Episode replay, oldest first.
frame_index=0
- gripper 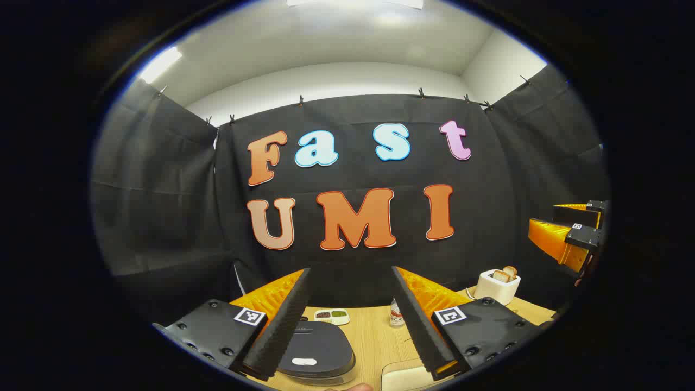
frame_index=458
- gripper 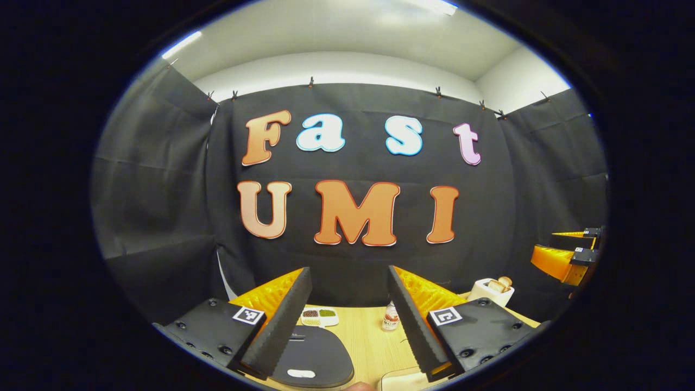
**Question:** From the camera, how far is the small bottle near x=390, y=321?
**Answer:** 44.1 centimeters

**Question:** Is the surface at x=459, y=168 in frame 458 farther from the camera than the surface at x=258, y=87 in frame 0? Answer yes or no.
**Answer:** no

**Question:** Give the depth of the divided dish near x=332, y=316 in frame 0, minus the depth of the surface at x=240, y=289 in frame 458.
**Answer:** -17.5 centimeters

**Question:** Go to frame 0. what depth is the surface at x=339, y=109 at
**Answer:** 83.7 centimeters

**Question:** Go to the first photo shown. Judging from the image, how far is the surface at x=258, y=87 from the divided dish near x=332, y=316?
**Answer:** 174.7 centimeters

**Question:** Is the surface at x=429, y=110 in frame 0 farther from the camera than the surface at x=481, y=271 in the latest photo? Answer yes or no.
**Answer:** yes

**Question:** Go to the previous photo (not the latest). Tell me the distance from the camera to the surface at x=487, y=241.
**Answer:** 61.3 centimeters

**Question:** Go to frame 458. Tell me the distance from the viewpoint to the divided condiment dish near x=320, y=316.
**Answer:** 58.0 centimeters

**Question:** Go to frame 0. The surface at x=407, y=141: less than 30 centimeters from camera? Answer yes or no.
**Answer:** no

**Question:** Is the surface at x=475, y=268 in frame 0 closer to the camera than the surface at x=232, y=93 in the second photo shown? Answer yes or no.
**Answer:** yes

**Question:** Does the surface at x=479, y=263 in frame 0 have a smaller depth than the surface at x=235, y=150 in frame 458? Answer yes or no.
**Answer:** yes

